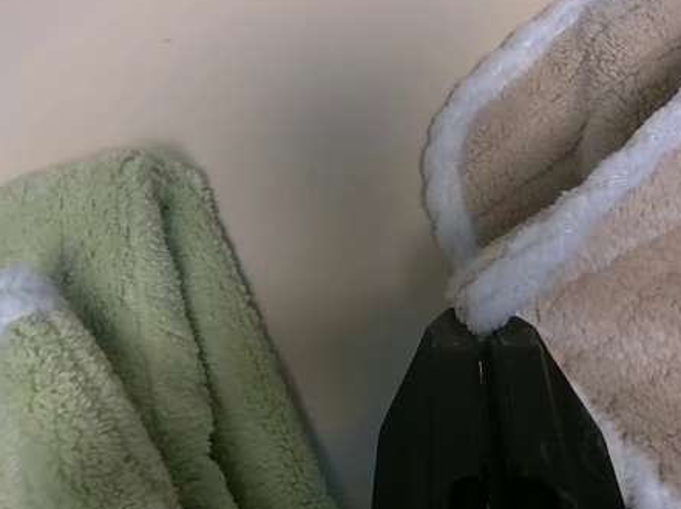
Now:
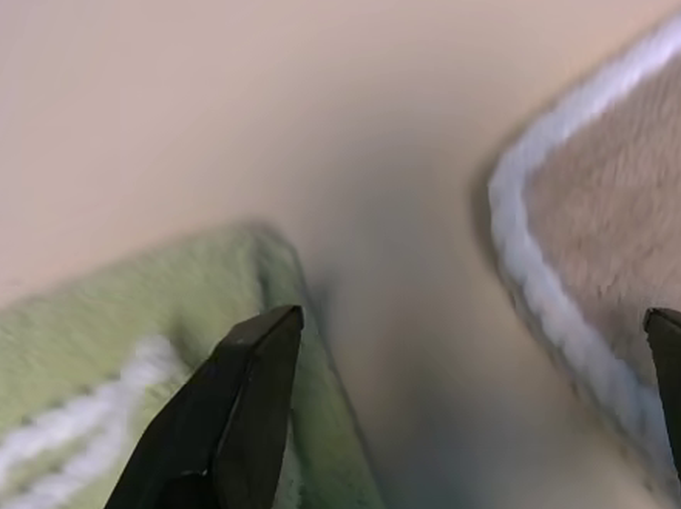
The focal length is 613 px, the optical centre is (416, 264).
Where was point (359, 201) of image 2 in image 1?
[271, 114]
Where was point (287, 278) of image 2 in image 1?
[193, 201]
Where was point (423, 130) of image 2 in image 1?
[341, 31]
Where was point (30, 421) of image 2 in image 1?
out of view
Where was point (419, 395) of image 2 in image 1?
[345, 324]
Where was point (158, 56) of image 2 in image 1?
out of view
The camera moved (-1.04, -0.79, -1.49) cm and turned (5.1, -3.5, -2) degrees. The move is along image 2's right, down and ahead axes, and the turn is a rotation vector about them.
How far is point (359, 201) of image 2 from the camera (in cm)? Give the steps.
Match in image 1: (271, 114)
Lens distortion: small
Corrected for the turn = (271, 114) rotated by (-5.1, 3.5, 2) degrees = (316, 168)
Shift in x = 316 − 359 = -43 px
Pixels from centre = 316 − 416 = -100 px
Depth = (focal length × move right − pixels from centre × move ahead) ÷ shift = (613 × (-1.04) − (-100) × (-1.49)) ÷ (-43) = (-637.52 − 149) ÷ (-43) = -786.52 ÷ (-43) = 18.3 cm
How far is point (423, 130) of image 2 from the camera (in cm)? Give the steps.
Match in image 1: (341, 31)
Lens distortion: small
Corrected for the turn = (341, 31) rotated by (-5.1, 3.5, 2) degrees = (387, 91)
Shift in y = 91 − 130 = -39 px
Pixels from centre = 91 − 264 = -173 px
Depth = (focal length × move down − pixels from centre × move ahead) ÷ shift = (613 × (-0.79) − (-173) × (-1.49)) ÷ (-39) = (-484.27 − 257.77) ÷ (-39) = -742.04 ÷ (-39) = 19.0 cm
